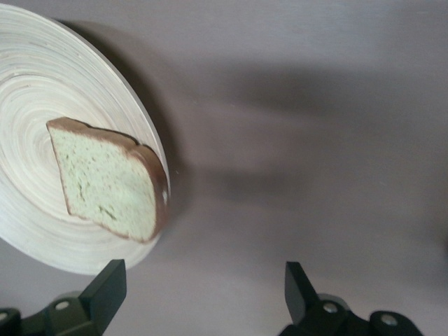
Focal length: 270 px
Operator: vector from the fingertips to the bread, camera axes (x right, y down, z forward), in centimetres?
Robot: -9.9, -5.2, 10.0
